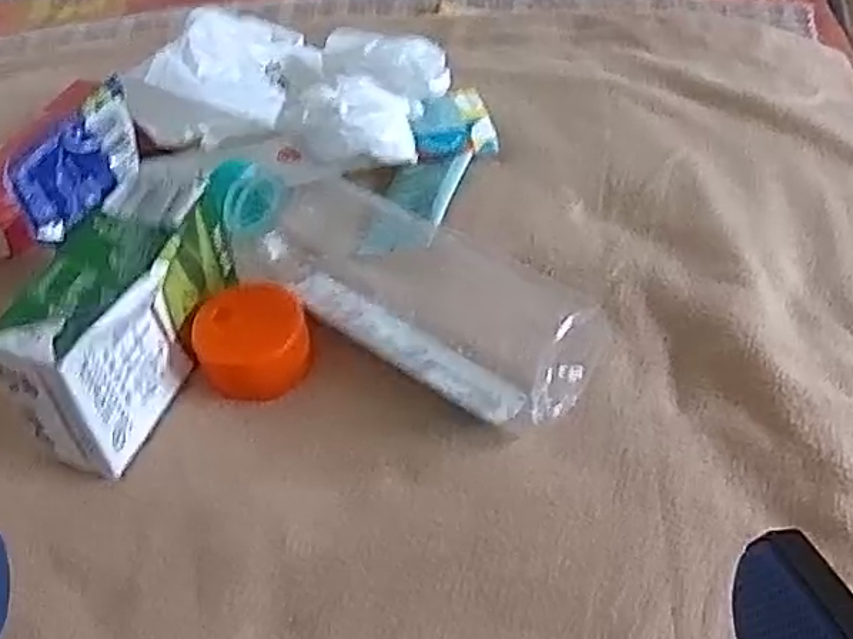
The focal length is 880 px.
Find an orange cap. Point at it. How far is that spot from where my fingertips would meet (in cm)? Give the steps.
Where the fingertips would meet: pixel (371, 510), depth ≈ 12.9 cm
Orange cap: pixel (248, 335), depth ≈ 34.2 cm
Forward = object depth - fingertip depth = 34.2 - 12.9 = 21.3 cm
Right of the fingertips ≈ -4.6 cm
Down from the fingertips ≈ -1.0 cm
Distance = sqrt(forward^2 + right^2 + down^2) = sqrt(21.3^2 + (-4.6)^2 + (-1.0)^2) = 21.8 cm
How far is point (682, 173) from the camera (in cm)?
40.5
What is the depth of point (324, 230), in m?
0.414
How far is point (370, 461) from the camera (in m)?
0.318
